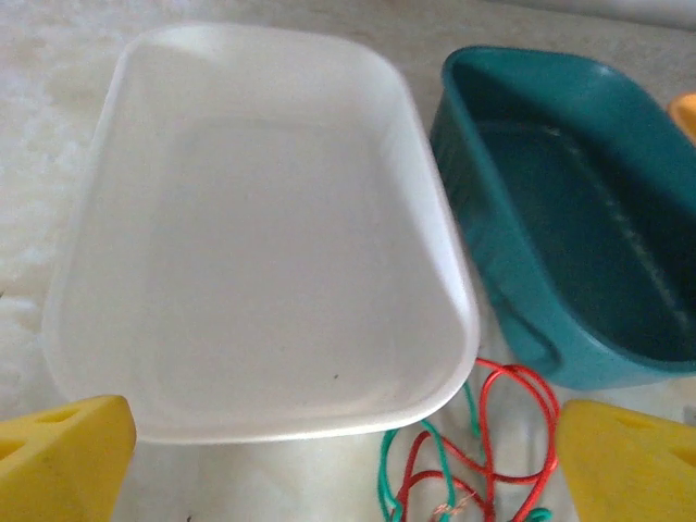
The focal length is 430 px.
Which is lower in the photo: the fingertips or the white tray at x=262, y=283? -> the fingertips
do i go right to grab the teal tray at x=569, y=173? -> yes
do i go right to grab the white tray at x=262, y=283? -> no
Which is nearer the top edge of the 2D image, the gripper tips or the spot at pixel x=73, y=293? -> the spot at pixel x=73, y=293
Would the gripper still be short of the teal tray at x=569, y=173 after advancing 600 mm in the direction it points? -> no
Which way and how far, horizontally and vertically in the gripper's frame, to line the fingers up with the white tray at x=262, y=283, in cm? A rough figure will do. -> left by 5 cm / down by 4 cm
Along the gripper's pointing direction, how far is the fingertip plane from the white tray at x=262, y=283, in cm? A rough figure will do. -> 14 cm
